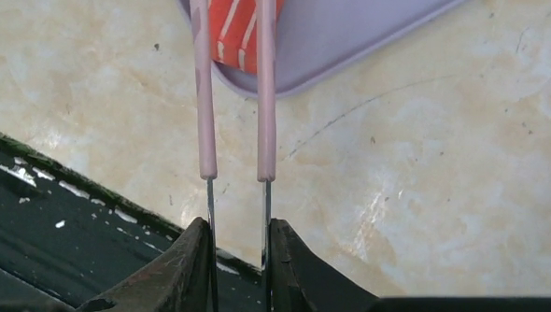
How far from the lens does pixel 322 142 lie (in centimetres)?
23.1

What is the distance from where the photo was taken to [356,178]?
0.759ft

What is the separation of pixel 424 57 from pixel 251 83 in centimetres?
9.8

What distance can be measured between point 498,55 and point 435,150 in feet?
0.208

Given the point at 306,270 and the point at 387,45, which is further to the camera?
the point at 387,45

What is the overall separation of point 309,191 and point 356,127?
4.5 centimetres

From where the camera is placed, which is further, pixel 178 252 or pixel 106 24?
pixel 106 24

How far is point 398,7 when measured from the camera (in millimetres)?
231

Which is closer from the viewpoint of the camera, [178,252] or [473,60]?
[178,252]

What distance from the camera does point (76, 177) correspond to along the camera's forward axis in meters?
0.230

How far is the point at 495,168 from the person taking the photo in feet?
0.762

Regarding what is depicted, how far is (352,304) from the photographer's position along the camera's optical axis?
2.85 inches

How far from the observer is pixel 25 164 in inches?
9.00

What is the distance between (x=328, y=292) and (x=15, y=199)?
220 mm

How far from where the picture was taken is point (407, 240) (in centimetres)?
23.1

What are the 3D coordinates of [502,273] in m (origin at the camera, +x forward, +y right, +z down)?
(0.231, 0.128, 0.066)

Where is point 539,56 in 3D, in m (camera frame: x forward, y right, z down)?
(0.233, 0.147, -0.055)

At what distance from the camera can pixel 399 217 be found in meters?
0.231

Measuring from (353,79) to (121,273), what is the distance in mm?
172

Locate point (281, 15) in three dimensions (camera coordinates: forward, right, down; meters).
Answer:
(0.230, 0.003, -0.079)

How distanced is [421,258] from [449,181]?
0.151 feet
